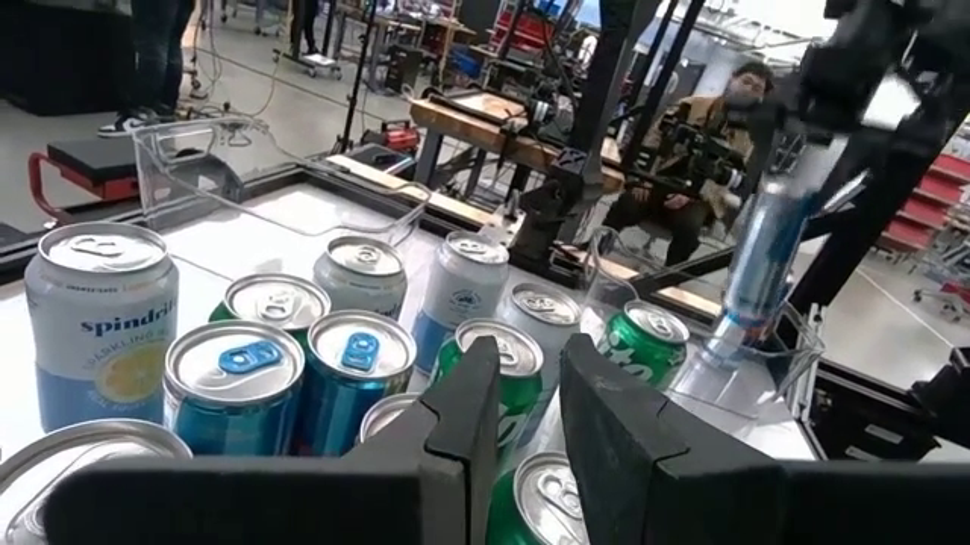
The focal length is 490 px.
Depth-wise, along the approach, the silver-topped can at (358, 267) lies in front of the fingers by 214 mm.
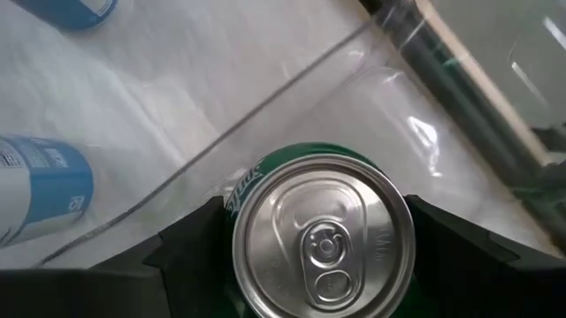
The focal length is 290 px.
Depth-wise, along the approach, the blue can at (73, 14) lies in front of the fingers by 117 mm.
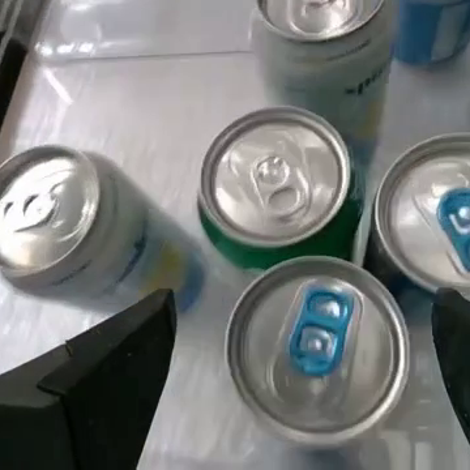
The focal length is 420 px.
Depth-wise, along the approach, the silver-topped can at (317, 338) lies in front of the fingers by 8 mm.
